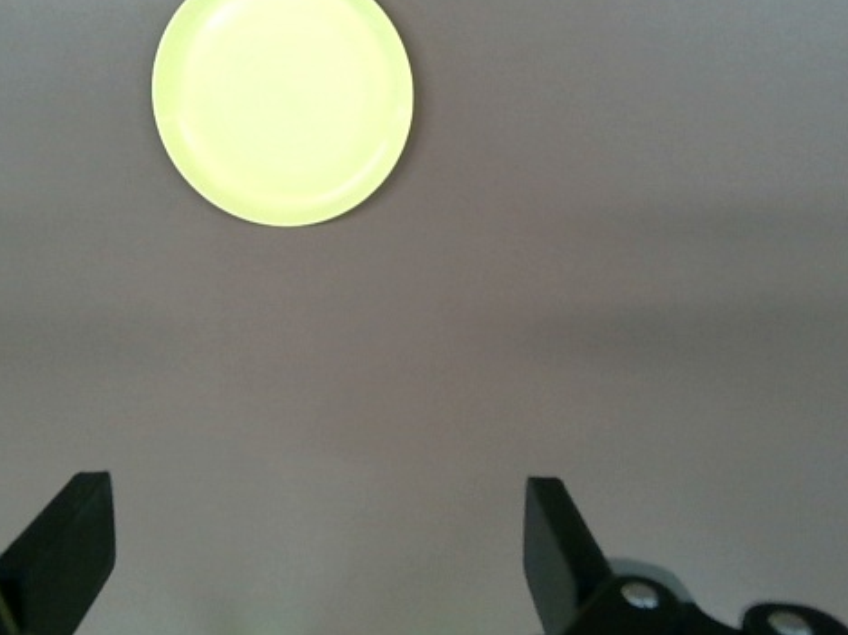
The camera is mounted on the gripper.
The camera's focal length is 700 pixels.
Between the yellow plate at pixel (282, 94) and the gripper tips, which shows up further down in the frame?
The gripper tips.
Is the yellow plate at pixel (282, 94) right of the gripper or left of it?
Left.
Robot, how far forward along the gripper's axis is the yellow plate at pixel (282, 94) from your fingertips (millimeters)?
355 mm.
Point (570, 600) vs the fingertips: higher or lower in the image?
Lower.
